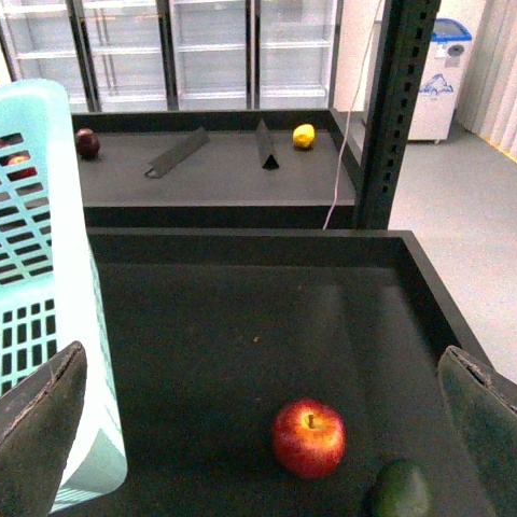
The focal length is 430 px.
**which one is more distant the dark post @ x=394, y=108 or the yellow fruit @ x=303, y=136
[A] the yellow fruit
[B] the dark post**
A

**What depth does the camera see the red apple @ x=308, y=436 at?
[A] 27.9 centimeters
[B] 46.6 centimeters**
B

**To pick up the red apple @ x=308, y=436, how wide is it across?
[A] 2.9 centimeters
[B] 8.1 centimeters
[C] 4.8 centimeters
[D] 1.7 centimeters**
B

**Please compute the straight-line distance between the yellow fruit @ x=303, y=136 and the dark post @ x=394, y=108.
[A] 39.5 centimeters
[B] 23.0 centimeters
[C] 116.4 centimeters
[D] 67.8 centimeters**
D

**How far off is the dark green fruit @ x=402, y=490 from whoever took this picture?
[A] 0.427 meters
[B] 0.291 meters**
A

